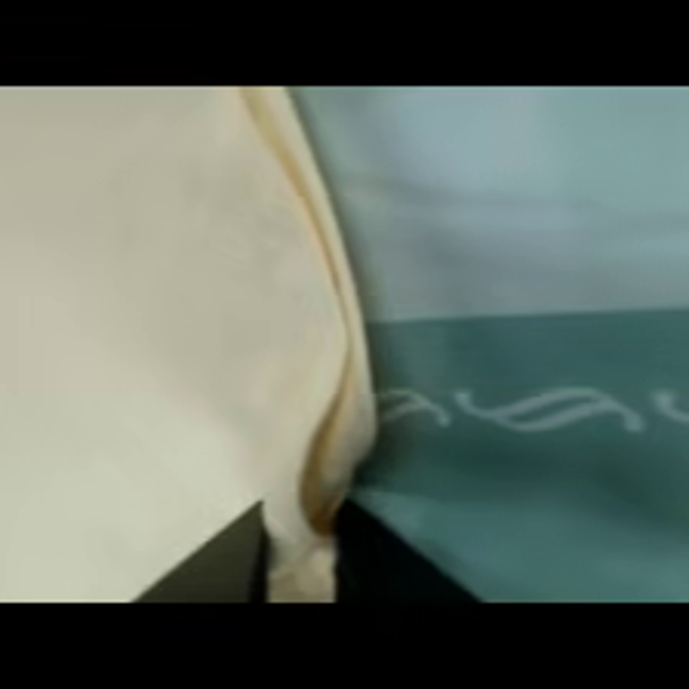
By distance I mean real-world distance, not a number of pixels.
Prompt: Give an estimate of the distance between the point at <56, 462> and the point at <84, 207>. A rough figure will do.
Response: About 9 centimeters.

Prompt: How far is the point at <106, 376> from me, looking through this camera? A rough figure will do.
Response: It's roughly 20 centimeters from the lens.

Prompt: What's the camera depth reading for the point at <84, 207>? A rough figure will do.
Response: Somewhere near 17 centimeters.

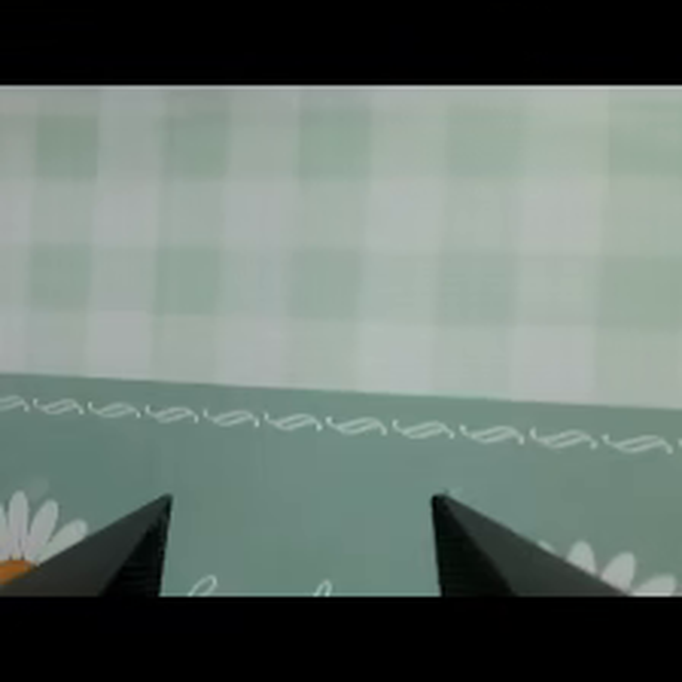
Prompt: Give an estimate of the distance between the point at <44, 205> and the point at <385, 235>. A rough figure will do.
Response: About 21 centimeters.

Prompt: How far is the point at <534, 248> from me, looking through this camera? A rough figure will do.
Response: It's roughly 37 centimeters from the lens.

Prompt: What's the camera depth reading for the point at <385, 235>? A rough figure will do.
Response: Somewhere near 38 centimeters.

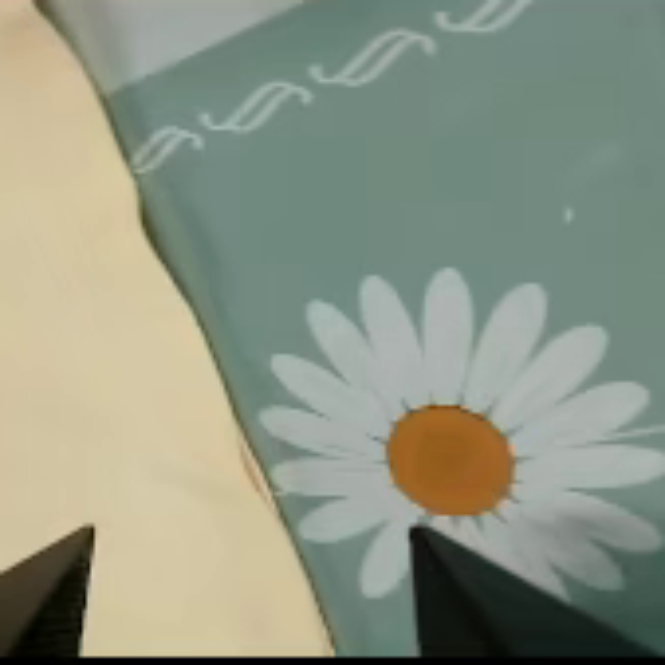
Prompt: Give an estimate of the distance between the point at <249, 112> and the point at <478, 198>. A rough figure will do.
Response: About 7 centimeters.

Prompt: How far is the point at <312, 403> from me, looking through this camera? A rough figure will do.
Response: It's roughly 30 centimeters from the lens.

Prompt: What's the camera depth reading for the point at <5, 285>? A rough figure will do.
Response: Somewhere near 31 centimeters.

